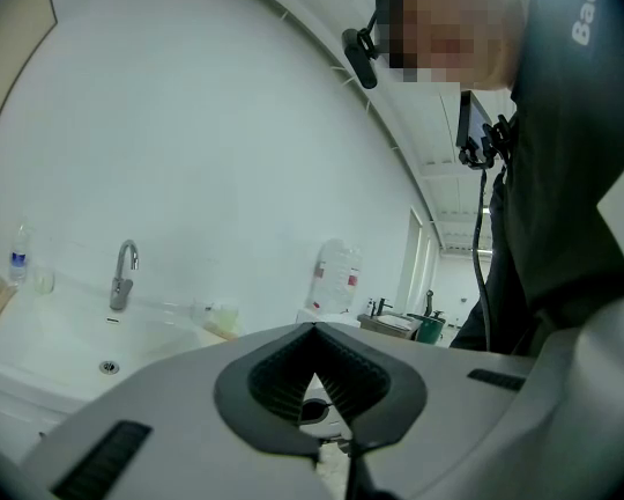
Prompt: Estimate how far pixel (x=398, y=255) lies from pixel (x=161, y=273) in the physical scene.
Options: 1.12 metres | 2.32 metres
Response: 2.32 metres

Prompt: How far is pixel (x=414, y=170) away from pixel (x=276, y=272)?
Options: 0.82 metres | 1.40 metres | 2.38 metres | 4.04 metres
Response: 2.38 metres

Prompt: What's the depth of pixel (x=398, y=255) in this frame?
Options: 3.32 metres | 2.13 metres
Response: 2.13 metres

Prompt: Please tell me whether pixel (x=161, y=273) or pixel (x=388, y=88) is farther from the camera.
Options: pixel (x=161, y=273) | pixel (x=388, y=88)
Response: pixel (x=388, y=88)

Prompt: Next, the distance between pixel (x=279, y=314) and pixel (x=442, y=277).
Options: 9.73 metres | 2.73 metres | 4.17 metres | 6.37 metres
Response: 4.17 metres

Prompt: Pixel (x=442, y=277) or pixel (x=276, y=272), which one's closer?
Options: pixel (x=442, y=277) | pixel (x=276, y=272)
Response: pixel (x=276, y=272)

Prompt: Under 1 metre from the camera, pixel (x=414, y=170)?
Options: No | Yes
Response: No

